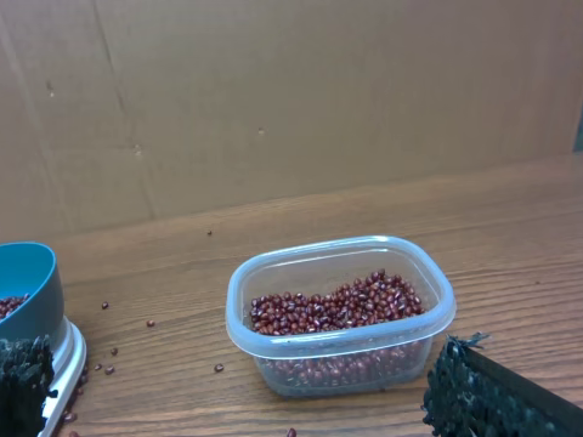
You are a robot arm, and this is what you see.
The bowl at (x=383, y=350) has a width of fifteen centimetres.
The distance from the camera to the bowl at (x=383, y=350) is twenty-six centimetres.
